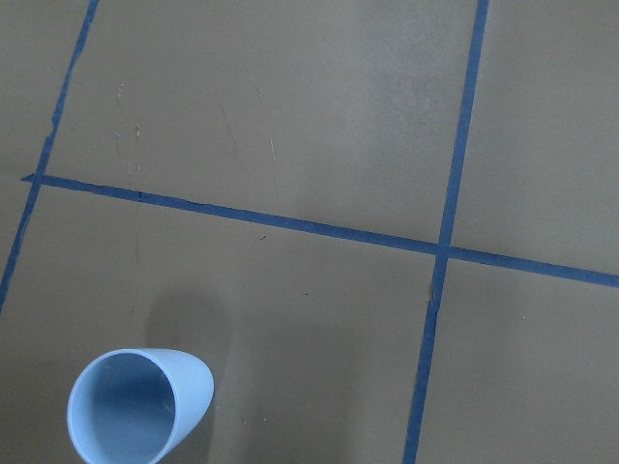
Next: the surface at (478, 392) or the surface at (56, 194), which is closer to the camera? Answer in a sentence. Of the surface at (478, 392) and the surface at (56, 194), the one in front from the camera's view is the surface at (478, 392).
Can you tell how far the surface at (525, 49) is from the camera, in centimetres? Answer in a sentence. The surface at (525, 49) has a depth from the camera of 40.6 cm.
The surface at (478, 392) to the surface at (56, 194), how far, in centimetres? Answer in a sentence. A straight line from the surface at (478, 392) to the surface at (56, 194) would be 42.7 cm long.
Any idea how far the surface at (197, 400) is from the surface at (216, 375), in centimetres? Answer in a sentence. The distance of the surface at (197, 400) from the surface at (216, 375) is about 5.4 cm.
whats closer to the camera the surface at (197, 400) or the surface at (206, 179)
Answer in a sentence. Comparing the surface at (197, 400) with the surface at (206, 179), the nearer to the camera is the surface at (197, 400).
